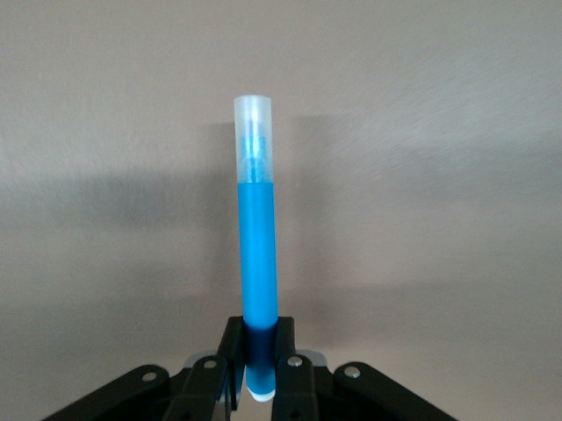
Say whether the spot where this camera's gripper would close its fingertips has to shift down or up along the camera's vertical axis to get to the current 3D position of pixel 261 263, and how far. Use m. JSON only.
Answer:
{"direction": "up", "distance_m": 0.039}

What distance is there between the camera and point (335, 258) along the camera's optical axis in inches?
7.48

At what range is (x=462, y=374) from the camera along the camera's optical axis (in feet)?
0.645

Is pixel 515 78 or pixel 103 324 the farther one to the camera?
pixel 103 324

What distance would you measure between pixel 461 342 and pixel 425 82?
0.483 feet

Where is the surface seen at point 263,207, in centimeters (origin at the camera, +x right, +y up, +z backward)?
(-0.8, 0.2, -13.7)

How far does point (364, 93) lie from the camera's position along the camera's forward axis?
0.584 ft

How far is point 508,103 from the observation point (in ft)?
0.579

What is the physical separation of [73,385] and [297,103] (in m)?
0.214

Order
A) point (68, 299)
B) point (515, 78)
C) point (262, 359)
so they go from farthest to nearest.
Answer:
point (68, 299)
point (515, 78)
point (262, 359)

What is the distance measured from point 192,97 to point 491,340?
21.6 centimetres

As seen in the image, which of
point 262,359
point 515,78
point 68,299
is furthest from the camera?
point 68,299

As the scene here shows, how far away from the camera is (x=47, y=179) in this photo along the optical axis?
189 mm

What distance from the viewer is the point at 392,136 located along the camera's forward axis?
180 millimetres

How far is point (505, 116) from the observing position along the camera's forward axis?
0.582ft

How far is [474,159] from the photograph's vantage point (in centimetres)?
18.1

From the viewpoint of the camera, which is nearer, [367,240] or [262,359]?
[262,359]

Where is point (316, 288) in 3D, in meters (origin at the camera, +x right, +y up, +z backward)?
(0.019, -0.043, -0.193)

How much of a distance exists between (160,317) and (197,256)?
4.4cm

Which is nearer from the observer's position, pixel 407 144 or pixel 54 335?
pixel 407 144

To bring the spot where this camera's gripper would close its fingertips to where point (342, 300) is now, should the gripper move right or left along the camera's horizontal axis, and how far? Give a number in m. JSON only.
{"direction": "right", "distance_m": 0.044}

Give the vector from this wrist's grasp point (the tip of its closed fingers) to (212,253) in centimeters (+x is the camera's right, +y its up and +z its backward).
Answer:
(-2.9, 3.6, -2.8)

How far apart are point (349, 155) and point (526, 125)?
9.4cm

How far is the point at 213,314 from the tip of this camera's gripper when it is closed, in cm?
4.4

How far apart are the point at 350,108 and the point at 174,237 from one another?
0.393 ft

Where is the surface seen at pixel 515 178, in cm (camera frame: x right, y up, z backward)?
(12.5, 1.8, -18.1)

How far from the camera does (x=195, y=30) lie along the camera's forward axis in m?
0.177
